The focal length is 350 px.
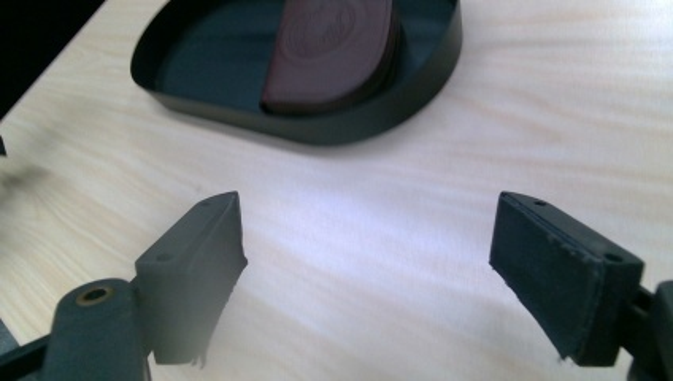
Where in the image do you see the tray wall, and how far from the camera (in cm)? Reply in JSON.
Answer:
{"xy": [373, 119], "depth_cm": 19.3}

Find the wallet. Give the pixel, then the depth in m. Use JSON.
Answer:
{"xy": [329, 48], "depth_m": 0.211}

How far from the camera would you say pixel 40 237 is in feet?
0.965

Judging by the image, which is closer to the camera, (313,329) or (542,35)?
(313,329)

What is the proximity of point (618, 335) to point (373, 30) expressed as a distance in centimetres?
18.6

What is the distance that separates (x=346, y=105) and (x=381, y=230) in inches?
2.98

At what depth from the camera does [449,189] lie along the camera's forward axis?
17.5 cm

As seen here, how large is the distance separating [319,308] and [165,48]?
0.315m

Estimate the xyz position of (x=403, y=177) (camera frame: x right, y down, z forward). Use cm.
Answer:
(3.8, -0.8, 18.8)

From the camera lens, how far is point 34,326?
247mm

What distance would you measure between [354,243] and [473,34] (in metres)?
0.150

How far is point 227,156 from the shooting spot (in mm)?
248

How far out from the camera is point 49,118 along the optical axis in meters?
0.395

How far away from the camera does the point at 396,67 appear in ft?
0.715

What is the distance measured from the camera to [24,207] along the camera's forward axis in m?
0.327

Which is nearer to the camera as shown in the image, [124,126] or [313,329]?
[313,329]

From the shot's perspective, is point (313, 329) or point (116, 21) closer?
point (313, 329)

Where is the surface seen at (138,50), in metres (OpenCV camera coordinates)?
(-0.184, -0.133, 0.321)

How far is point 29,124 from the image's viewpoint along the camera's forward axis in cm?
40.9
